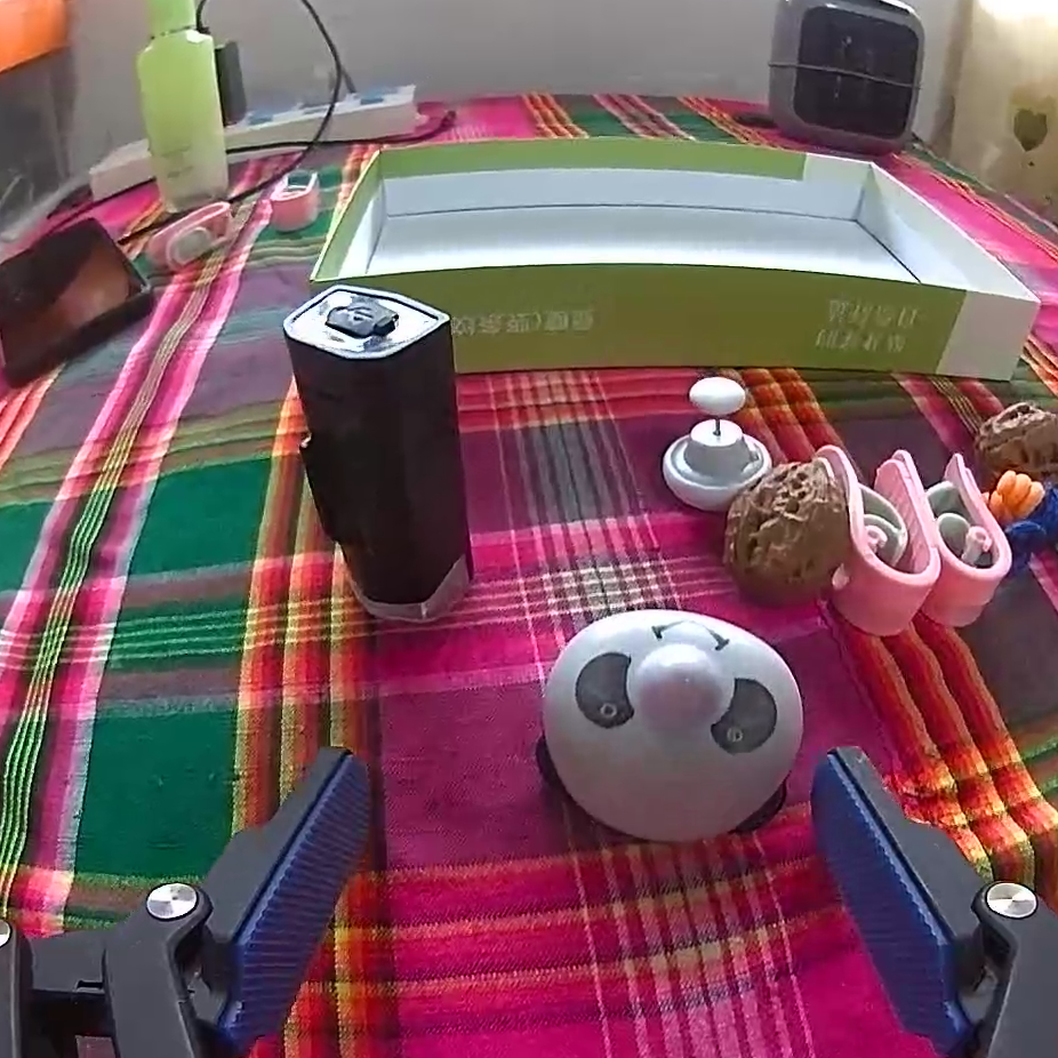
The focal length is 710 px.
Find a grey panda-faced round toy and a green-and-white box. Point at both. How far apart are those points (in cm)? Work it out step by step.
Grey panda-faced round toy: at (675, 715), depth ≈ 11.1 cm
Green-and-white box: at (681, 246), depth ≈ 27.4 cm
Gap across the image ≈ 16.3 cm
Depth gap = 27.4 - 11.1 = 16.3 cm
Distance = sqrt(gap across the image^2 + depth gap^2) = sqrt(16.3^2 + 16.3^2) = 23.1 cm
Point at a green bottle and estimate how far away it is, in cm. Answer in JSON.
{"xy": [179, 102], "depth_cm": 28.2}
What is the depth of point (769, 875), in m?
0.112
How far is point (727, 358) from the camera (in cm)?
20.9
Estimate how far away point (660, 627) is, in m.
0.121
